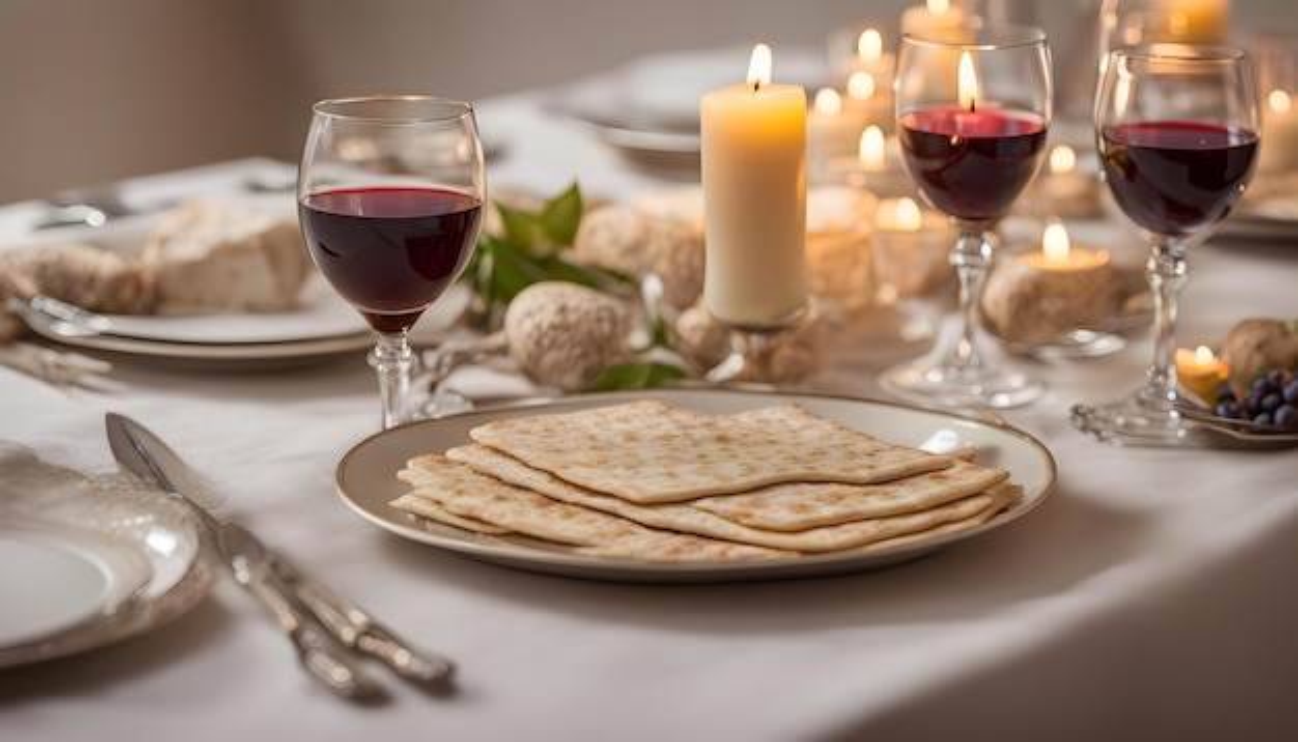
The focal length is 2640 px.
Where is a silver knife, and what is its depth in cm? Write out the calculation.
Position in the image: (237, 560)
Endpoints: (110, 413), (365, 697)
Size in the image = sqrt((365 - 110)^2 + (697 - 413)^2) = 382 px
True size: about 13.7 cm
Distance = focal length * true size / size in the image = 2640 * 13.7 / 382 = 94.7 cm
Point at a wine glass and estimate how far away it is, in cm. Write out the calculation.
Position in the image: (1168, 193)
Endpoints: (1139, 442), (1184, 44)
Size in the image = sqrt((1184 - 1139)^2 + (442 - 44)^2) = 401 px
True size: about 17.2 cm
Distance = focal length * true size / size in the image = 2640 * 17.2 / 401 = 113.2 cm
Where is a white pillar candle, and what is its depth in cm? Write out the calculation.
Position in the image: (755, 200)
Endpoints: (755, 326), (759, 44)
Size in the image = sqrt((759 - 755)^2 + (326 - 44)^2) = 282 px
True size: about 12.8 cm
Distance = focal length * true size / size in the image = 2640 * 12.8 / 282 = 119.8 cm
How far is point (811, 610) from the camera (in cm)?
93.8
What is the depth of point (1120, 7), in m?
1.57
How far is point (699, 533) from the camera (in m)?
0.96
